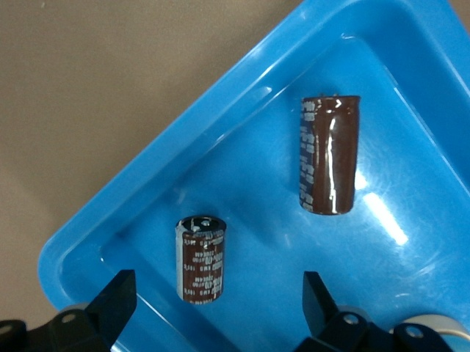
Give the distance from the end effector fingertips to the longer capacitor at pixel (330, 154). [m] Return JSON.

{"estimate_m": 0.096}

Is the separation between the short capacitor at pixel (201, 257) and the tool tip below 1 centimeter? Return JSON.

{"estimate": false}

